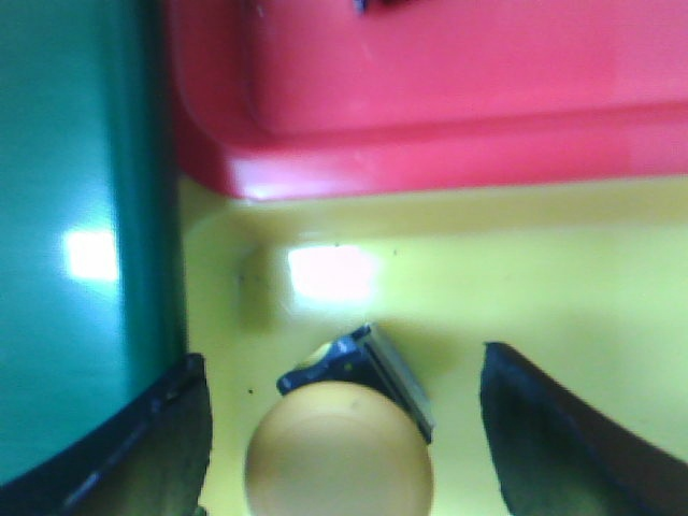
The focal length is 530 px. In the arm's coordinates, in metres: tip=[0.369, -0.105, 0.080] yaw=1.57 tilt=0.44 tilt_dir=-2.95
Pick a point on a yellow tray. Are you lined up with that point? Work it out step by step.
Yellow tray: at (560, 289)
Spot straight below the gripper: (353, 390)
Error right in the image ≈ 0.064 m
Error up in the image ≈ 0.020 m
Image right, in the arm's axes = (cos(yaw), sin(yaw)) = (cos(1.57), sin(1.57)) = (0.001, 1.000)
Image up, in the arm's axes = (-sin(yaw), cos(yaw)) = (-1.000, 0.001)
Move = error right × image right + error up × image up = 0.064 × (0.001, 1.000) + 0.020 × (-1.000, 0.001) = (-0.020, 0.064) m
Target = tip + move = (0.369, -0.105) + (-0.020, 0.064) = (0.349, -0.041) m
Length of the move = √((-0.020)² + 0.064²) = 0.067 m
Lined up (within 0.02 m)? 0.067 ≥ 0.02, so no
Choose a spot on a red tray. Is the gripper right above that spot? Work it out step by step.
Red tray: at (450, 97)
Spot straight below the gripper: (353, 390)
Error right in the image ≈ 0.030 m
Error up in the image ≈ 0.085 m
Image right, in the arm's axes = (cos(yaw), sin(yaw)) = (cos(1.57), sin(1.57)) = (0.001, 1.000)
Image up, in the arm's axes = (-sin(yaw), cos(yaw)) = (-1.000, 0.001)
Move = error right × image right + error up × image up = 0.030 × (0.001, 1.000) + 0.085 × (-1.000, 0.001) = (-0.085, 0.030) m
Target = tip + move = (0.369, -0.105) + (-0.085, 0.030) = (0.284, -0.075) m
Length of the move = √((-0.085)² + 0.030²) = 0.090 m
Lined up (within 0.02 m)? 0.090 ≥ 0.02, so no
